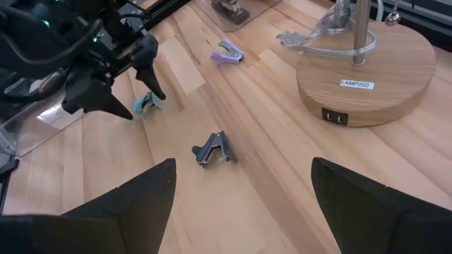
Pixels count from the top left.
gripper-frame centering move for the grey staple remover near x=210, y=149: Left 2.9 centimetres, down 7.8 centimetres.
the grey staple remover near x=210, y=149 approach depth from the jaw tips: 17.9 centimetres.
